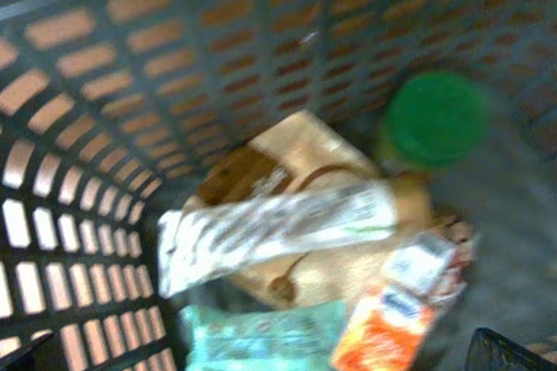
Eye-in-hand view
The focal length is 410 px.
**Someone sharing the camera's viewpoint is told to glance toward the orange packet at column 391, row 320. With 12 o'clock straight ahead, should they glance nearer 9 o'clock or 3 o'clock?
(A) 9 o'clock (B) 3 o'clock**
(B)

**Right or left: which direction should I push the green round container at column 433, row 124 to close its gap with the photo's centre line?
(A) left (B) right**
(A)

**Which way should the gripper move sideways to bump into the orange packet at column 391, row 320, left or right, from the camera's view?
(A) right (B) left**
(A)

